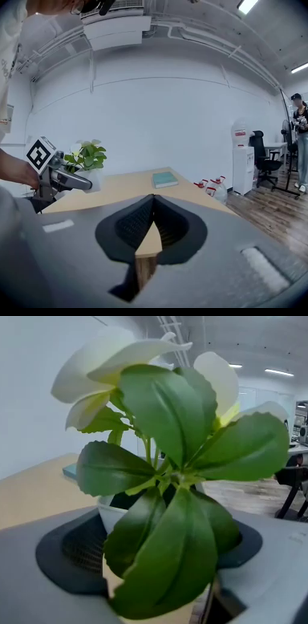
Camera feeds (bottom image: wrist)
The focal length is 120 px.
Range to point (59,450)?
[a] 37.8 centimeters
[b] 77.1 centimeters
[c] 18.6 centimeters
b
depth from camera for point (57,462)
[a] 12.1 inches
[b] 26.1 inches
b
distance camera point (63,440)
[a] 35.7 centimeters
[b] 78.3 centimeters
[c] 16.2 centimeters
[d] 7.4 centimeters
b
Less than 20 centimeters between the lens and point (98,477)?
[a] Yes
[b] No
a
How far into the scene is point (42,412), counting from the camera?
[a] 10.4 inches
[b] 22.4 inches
b
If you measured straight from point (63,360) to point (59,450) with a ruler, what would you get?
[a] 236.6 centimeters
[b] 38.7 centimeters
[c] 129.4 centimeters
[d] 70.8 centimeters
d
